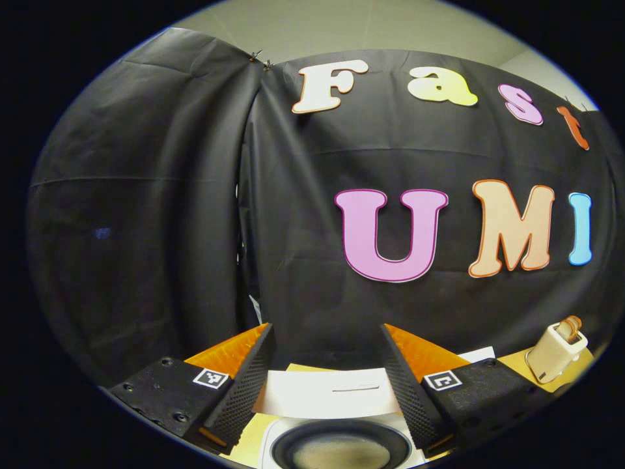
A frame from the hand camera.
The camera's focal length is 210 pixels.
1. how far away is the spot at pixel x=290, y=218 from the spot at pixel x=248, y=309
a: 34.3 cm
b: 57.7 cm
a
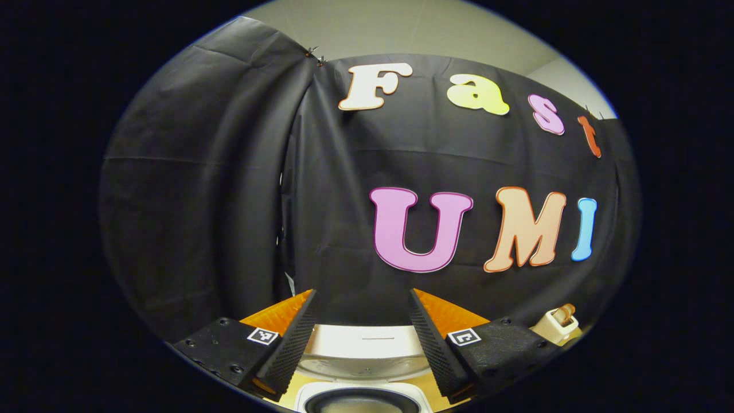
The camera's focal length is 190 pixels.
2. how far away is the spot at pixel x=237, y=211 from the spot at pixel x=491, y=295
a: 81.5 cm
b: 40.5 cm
a
